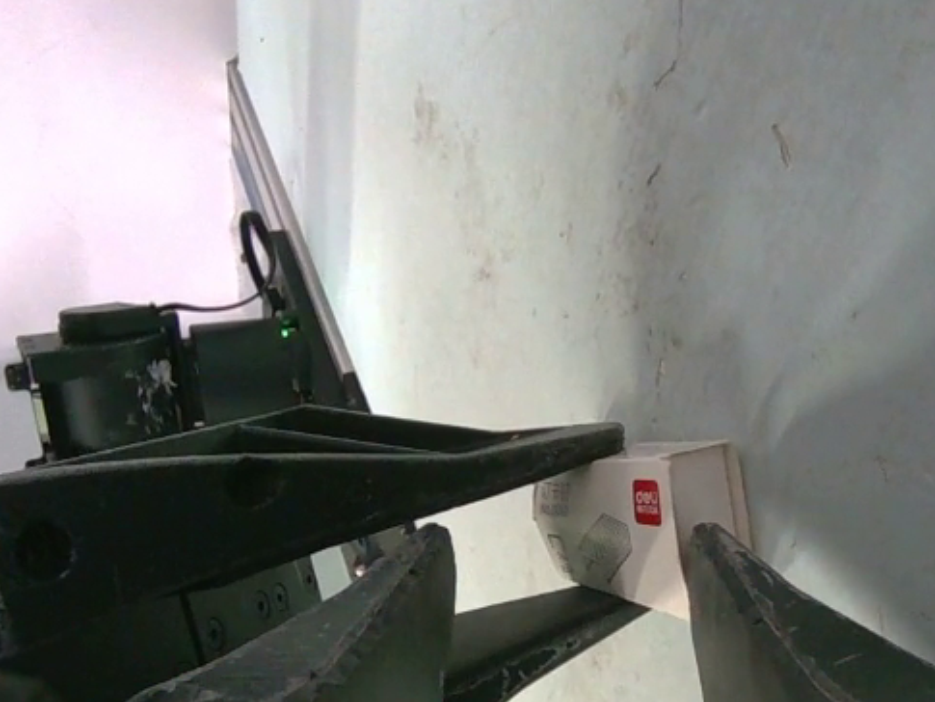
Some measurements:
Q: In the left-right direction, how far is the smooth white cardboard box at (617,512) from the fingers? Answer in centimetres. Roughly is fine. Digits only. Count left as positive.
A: -1
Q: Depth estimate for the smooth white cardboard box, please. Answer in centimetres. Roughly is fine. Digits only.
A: 17
